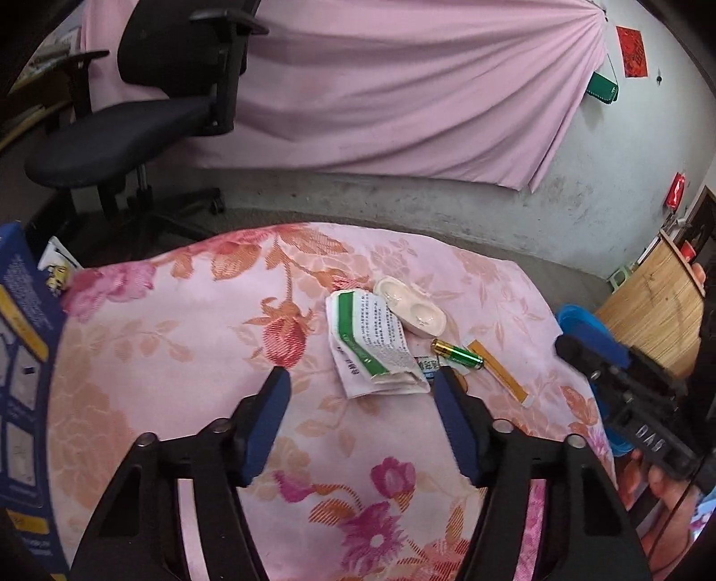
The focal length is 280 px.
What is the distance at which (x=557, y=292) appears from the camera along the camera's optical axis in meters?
1.35

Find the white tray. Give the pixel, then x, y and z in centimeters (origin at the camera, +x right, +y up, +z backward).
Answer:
(414, 313), at (3.9, -0.9, -19.0)

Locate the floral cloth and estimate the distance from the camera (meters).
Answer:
(179, 340), 0.120 meters

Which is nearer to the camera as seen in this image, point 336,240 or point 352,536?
point 352,536

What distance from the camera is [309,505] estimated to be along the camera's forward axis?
0.09m

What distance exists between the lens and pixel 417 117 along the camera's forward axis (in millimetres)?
751

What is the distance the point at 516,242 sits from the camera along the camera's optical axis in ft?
4.55

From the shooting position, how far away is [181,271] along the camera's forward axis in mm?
162

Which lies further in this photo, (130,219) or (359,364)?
(130,219)

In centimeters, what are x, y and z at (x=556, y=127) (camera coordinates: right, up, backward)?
(82.2, 72.6, -74.6)

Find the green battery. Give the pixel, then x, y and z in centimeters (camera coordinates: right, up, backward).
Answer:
[458, 354], at (6.9, -3.8, -18.3)

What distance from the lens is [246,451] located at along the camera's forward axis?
0.07 metres

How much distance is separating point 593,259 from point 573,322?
79.35 inches

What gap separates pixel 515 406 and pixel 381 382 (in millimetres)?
109

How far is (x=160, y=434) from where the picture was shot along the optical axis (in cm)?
8.5

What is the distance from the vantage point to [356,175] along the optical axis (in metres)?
0.97

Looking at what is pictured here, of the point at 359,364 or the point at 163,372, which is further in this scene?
the point at 359,364

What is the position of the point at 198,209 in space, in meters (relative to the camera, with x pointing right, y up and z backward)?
(-0.596, 0.339, -0.855)

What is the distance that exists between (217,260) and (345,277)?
3.66 inches

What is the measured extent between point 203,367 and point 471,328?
19.3 cm
